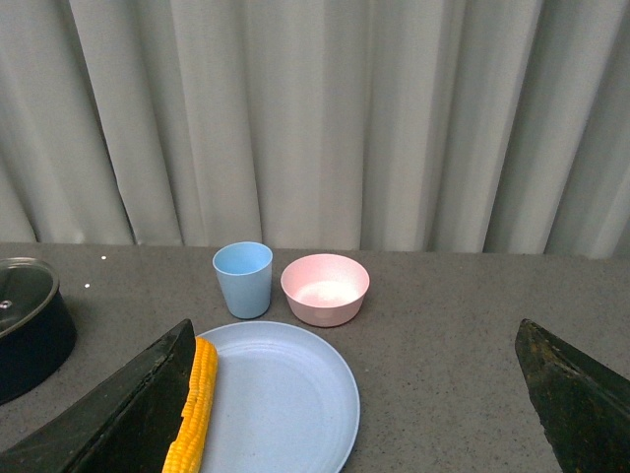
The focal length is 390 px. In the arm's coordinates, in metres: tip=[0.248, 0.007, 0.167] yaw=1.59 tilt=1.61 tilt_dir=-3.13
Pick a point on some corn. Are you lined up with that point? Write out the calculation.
Corn: at (187, 448)
Going straight down, the gripper lands: below the image
Gap right in the image ≈ -0.123 m
Gap up in the image ≈ 0.130 m
Image right, in the arm's axes = (cos(yaw), sin(yaw)) = (cos(1.59), sin(1.59)) = (-0.019, 1.000)
Image up, in the arm's axes = (-sin(yaw), cos(yaw)) = (-1.000, -0.019)
Move = gap right × image right + gap up × image up = -0.123 × (-0.019, 1.000) + 0.130 × (-1.000, -0.019) = (-0.128, -0.125) m
Goal = tip + move = (0.248, 0.007) + (-0.128, -0.125) = (0.120, -0.118) m
Distance to move = √((-0.128)² + (-0.125)²) = 0.179 m
Lined up (within 0.02 m)? 0.179 ≥ 0.02, so no
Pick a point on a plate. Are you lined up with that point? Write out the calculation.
Plate: at (285, 406)
Going straight down, the gripper lands: below the image
Gap right in the image ≈ -0.047 m
Gap up in the image ≈ 0.202 m
Image right, in the arm's axes = (cos(yaw), sin(yaw)) = (cos(1.59), sin(1.59)) = (-0.019, 1.000)
Image up, in the arm's axes = (-sin(yaw), cos(yaw)) = (-1.000, -0.019)
Move = gap right × image right + gap up × image up = -0.047 × (-0.019, 1.000) + 0.202 × (-1.000, -0.019) = (-0.201, -0.051) m
Goal = tip + move = (0.248, 0.007) + (-0.201, -0.051) = (0.047, -0.044) m
Distance to move = √((-0.201)² + (-0.051)²) = 0.207 m
Lined up (within 0.02 m)? 0.207 ≥ 0.02, so no
